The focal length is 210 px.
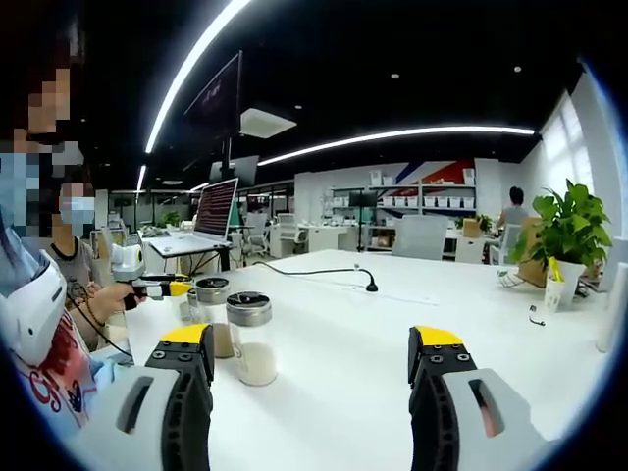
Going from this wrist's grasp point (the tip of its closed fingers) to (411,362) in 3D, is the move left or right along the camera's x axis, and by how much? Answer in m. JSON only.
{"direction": "right", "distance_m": 0.040}

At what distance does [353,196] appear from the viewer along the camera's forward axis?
417.5cm

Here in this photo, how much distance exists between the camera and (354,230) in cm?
451.3

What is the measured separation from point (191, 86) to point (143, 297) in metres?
2.943

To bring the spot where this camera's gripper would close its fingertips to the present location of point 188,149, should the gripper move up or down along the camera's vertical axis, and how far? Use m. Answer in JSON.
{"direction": "up", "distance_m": 0.485}

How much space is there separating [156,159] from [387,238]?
6.436m

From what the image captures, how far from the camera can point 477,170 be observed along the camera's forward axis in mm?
3568

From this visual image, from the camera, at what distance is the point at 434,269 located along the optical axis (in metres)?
0.810

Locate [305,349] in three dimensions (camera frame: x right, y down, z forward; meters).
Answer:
(-0.011, 0.196, 0.316)

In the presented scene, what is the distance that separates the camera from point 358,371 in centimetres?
25.4

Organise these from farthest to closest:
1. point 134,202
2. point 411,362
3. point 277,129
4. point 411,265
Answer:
point 134,202
point 277,129
point 411,265
point 411,362

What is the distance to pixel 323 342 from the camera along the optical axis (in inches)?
13.23

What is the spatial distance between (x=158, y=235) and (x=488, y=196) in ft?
20.098

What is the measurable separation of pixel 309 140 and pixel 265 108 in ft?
5.941

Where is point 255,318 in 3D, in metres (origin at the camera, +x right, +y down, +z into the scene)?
(-0.061, 0.090, 0.207)

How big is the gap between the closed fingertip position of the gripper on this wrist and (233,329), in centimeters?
14.1

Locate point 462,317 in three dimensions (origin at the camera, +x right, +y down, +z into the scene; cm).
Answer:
(35.2, 19.3, 36.2)

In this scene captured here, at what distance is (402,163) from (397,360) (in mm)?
5622

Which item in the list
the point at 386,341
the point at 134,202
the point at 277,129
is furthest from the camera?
the point at 134,202

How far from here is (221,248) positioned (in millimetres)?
683

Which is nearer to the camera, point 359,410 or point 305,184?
point 359,410

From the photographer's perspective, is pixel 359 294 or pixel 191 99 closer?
pixel 359 294

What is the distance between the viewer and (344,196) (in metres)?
5.779

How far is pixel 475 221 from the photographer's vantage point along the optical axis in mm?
2237

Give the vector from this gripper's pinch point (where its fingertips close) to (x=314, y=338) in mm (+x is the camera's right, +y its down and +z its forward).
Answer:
(-7, 137, 226)

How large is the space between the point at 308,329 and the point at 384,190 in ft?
17.800

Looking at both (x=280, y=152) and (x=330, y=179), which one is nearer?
(x=280, y=152)
